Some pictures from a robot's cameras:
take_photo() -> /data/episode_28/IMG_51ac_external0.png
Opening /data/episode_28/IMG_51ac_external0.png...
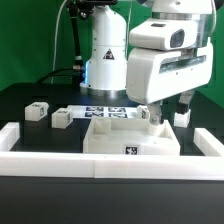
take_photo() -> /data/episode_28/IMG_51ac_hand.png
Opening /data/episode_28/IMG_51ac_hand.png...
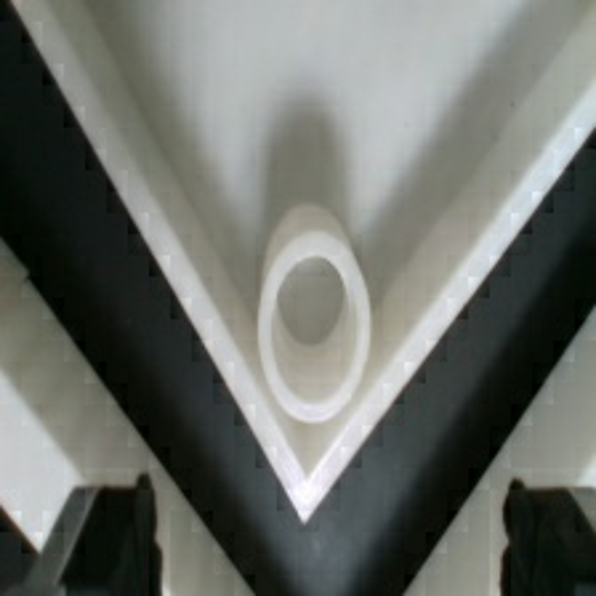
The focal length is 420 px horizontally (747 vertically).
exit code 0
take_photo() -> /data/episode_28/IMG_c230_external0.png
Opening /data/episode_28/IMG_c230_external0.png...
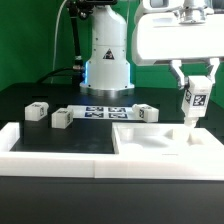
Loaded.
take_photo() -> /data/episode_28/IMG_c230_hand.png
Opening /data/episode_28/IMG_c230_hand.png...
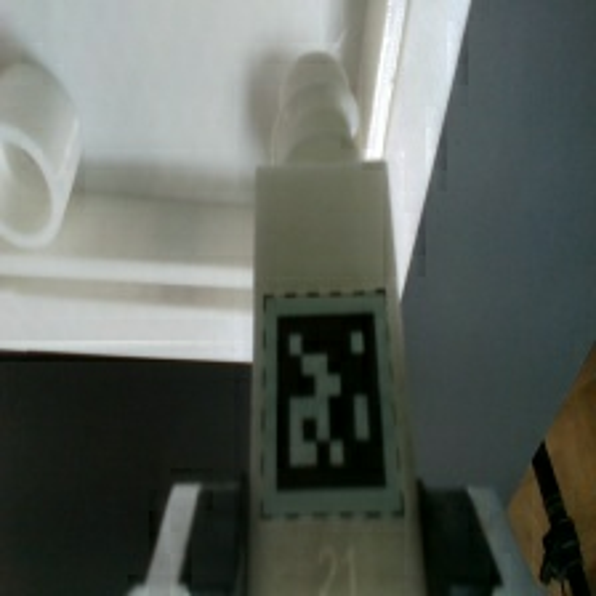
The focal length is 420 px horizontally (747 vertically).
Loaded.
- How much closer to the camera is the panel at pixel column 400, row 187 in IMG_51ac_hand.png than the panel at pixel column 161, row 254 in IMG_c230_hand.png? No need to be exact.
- 0.05m
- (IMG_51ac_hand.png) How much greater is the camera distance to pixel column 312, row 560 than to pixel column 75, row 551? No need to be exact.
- 0.10m
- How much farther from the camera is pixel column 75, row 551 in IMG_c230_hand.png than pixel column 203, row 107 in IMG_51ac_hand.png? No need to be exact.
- 0.19m
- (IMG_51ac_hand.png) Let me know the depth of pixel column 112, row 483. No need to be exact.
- 0.13m
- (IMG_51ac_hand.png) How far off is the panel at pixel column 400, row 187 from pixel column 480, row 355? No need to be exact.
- 0.05m
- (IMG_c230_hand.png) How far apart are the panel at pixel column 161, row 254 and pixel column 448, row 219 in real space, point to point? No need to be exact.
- 0.14m
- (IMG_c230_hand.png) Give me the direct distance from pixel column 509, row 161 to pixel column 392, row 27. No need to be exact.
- 0.09m
